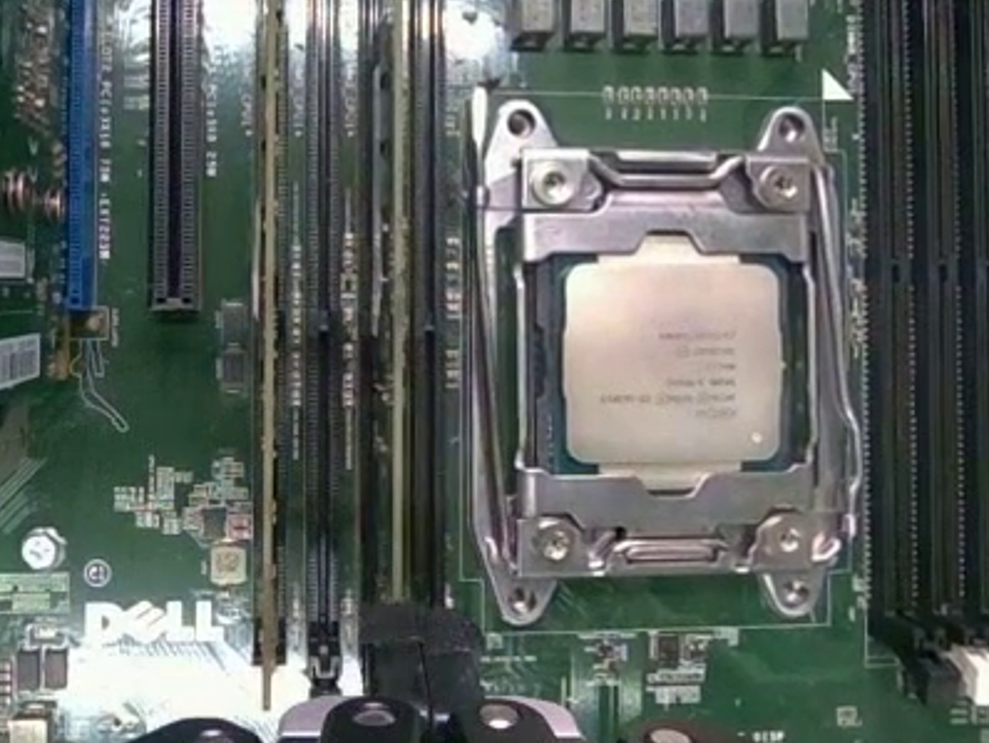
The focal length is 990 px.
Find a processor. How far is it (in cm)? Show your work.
Location: (672, 361)
Opposite edges: (673, 237), (673, 488)
Size in the image = 488 - 237 = 251 px
Actual size ~ 4.9 cm
Depth = focal length * actual size / size in the image = 990 * 4.9 / 251 = 19.3 cm
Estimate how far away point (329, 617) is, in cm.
18.8
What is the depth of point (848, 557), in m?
0.20
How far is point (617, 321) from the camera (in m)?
0.19
